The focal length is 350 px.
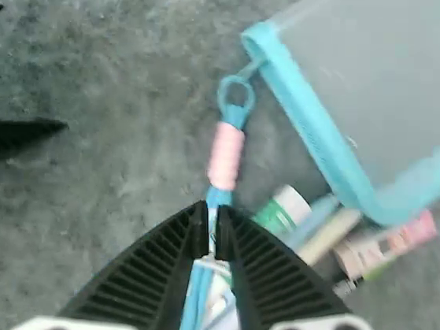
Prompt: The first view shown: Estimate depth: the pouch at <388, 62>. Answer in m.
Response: roughly 0.209 m

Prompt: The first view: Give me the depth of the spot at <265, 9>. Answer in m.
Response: roughly 0.198 m

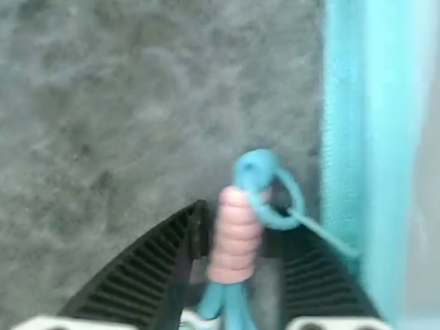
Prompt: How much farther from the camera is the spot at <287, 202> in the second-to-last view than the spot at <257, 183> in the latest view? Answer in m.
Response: 0.085 m

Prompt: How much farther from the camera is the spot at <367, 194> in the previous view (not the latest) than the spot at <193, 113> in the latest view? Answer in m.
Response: 0.078 m

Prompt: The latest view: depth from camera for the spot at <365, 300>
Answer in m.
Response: roughly 0.084 m

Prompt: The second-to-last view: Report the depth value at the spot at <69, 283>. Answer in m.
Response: roughly 0.198 m

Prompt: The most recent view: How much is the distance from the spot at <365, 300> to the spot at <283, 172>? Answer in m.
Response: roughly 0.043 m

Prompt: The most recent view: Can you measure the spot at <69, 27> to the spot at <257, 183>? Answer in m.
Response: roughly 0.071 m

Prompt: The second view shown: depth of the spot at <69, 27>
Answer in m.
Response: roughly 0.105 m

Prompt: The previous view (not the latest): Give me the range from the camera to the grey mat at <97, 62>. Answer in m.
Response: roughly 0.190 m

